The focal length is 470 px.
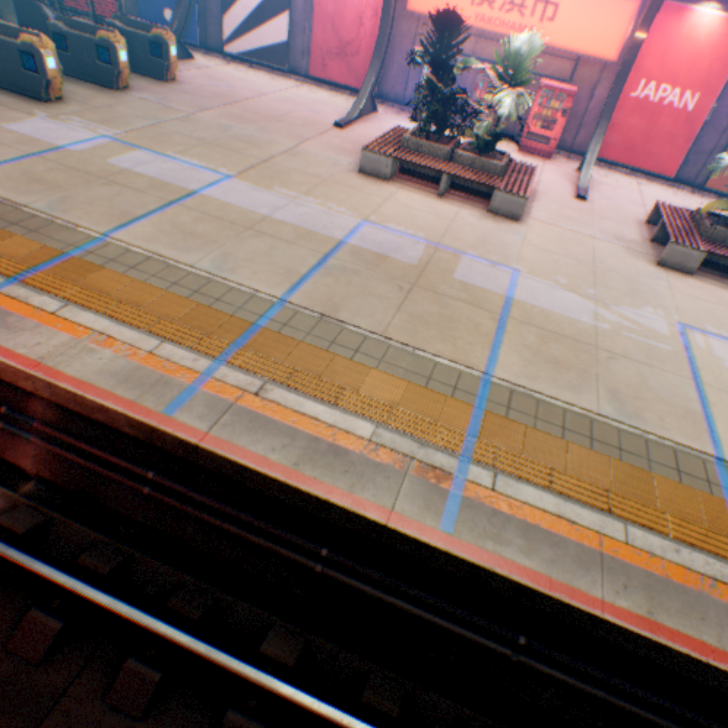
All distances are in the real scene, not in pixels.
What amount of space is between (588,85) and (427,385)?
13.3 m

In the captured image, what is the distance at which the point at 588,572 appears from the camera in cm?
433

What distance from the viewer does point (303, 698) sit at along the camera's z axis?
163 inches

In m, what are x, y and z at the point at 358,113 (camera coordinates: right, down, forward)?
(-0.13, -7.70, 13.86)

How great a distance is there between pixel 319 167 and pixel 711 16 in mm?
11571

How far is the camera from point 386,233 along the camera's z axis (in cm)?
874

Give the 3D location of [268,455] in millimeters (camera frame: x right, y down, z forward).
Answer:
(-935, 892, 4815)

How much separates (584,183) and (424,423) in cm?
1063

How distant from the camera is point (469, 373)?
6129mm

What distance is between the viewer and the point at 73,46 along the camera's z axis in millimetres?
12210

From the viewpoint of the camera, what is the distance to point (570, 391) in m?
6.10

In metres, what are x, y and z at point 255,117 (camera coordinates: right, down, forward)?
(-2.99, -6.87, 12.77)

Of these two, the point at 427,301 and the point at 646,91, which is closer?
the point at 427,301

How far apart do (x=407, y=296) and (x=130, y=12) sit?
1900 centimetres

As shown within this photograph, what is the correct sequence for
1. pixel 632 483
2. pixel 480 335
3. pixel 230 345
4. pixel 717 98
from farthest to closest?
1. pixel 717 98
2. pixel 480 335
3. pixel 230 345
4. pixel 632 483

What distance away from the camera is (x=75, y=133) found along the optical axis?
9994 mm

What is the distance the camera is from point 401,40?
14808 mm

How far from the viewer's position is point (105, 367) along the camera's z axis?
17.6 ft

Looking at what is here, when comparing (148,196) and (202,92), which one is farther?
(202,92)

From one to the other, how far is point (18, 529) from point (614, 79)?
16.3 metres

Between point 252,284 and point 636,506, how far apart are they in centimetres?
561

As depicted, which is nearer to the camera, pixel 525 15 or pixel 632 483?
pixel 632 483

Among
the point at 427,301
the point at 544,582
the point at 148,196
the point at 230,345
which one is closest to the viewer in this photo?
the point at 544,582
